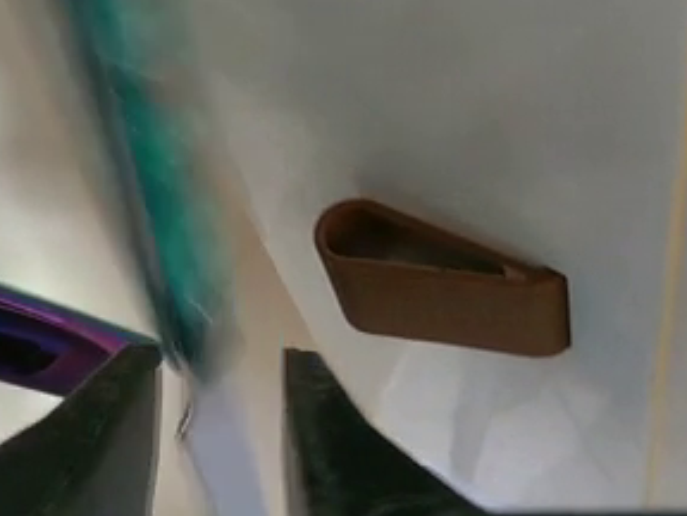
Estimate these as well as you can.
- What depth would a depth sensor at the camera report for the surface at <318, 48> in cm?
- around 12.1 centimeters
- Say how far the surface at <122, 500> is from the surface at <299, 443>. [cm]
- around 2.4 centimeters
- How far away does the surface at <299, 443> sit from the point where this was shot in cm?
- around 10.2 centimeters
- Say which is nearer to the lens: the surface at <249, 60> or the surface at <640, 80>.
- the surface at <640, 80>
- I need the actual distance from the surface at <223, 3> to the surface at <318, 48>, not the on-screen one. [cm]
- around 1.9 centimeters
